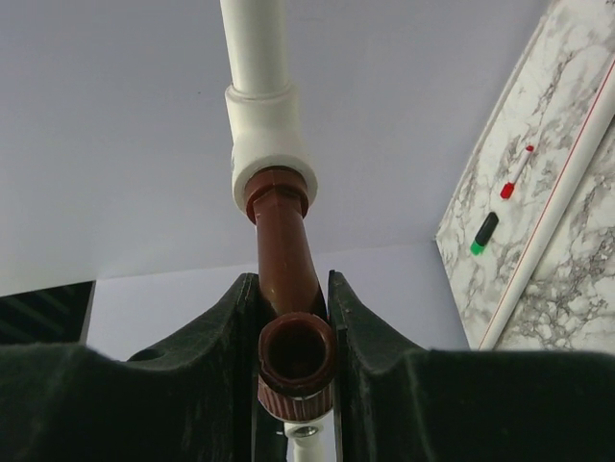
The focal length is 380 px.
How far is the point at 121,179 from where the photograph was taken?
0.682 metres

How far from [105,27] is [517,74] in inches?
23.22

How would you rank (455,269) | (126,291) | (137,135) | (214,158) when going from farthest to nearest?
(126,291) → (455,269) → (214,158) → (137,135)

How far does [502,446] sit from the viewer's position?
0.029m

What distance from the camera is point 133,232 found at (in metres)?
0.826

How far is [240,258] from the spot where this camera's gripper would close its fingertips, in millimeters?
856

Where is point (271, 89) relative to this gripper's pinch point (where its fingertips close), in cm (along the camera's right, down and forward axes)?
(-1.1, -8.1, 1.1)

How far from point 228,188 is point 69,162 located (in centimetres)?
27.2

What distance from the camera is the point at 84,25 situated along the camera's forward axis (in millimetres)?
450

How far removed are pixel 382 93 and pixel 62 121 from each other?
49.8 cm

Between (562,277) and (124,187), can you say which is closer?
(562,277)

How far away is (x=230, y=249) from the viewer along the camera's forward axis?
945 mm

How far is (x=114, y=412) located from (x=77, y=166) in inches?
28.40

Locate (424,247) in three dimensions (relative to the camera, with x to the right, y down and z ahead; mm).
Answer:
(317, 39, 1050)

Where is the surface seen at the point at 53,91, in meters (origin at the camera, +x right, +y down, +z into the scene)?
(-0.358, -0.197, 0.518)

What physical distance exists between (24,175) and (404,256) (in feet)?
2.833

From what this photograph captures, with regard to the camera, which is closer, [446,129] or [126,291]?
[446,129]

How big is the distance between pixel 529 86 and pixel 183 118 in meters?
0.530

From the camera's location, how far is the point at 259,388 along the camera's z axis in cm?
11.3

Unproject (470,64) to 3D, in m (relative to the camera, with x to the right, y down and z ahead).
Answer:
(0.250, -0.265, 0.583)

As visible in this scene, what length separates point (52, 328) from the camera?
8.154ft

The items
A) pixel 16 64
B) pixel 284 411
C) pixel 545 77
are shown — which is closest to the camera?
pixel 284 411

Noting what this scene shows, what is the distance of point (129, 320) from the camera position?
94.6cm

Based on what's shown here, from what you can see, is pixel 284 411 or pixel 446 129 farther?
pixel 446 129

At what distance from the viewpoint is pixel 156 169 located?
0.675 metres

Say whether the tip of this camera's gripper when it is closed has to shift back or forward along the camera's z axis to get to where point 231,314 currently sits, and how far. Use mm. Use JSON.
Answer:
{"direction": "back", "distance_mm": 50}

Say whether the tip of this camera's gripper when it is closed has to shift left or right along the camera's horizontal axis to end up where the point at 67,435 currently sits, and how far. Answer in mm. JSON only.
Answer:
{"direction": "left", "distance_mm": 16}
